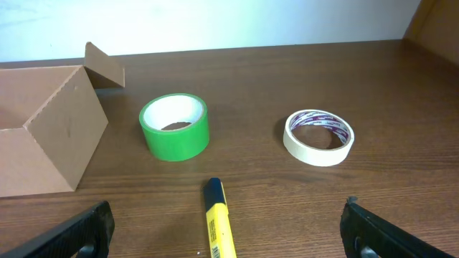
### Distance and direction, both horizontal and vertical, from the gripper's aim to the yellow highlighter at pixel (218, 222) in centimeters? Round it. Write numbers in words.
left by one centimetre, down by eleven centimetres

### How far forward is the yellow highlighter at pixel (218, 222), measured from the fingertips along where the gripper points in centimeters? Round it. Write numbers in words.
nine centimetres

